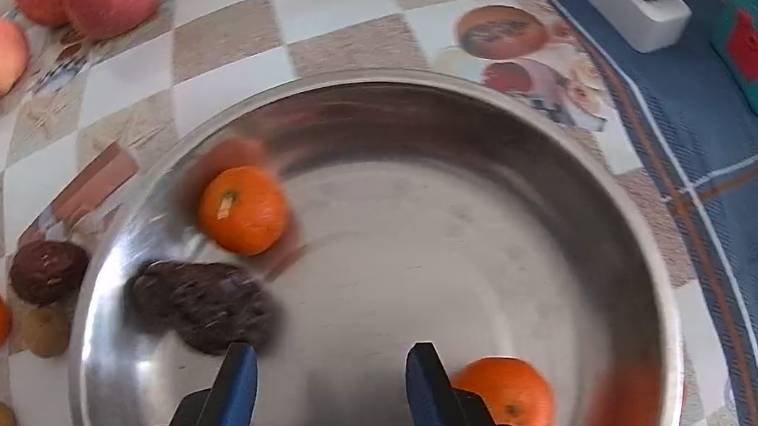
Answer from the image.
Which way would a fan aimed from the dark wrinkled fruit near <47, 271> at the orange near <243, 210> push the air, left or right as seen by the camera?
Right.

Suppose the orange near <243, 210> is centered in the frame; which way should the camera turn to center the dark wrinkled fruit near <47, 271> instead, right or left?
Left.

